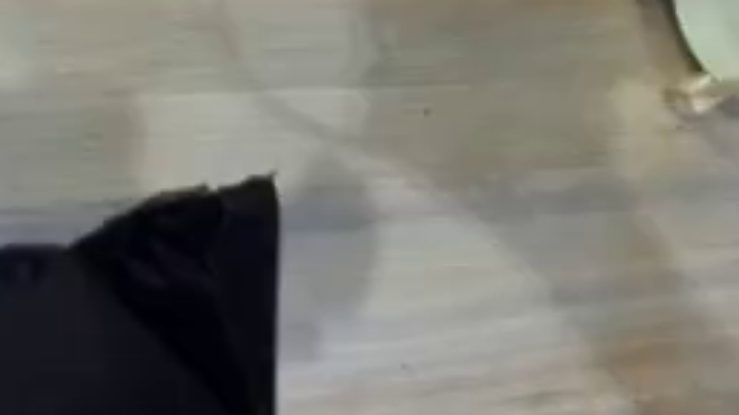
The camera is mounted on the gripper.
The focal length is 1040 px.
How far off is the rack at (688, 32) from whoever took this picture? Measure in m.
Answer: 0.550 metres.
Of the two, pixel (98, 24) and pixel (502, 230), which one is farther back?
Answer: Pixel (502, 230).
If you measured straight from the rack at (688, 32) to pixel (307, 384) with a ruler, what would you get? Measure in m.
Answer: 0.266 metres.
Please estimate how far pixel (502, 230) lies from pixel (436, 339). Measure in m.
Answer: 0.063 metres.
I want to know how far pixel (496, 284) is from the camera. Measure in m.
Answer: 0.528 metres.
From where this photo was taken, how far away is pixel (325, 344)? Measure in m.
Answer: 0.494 metres.
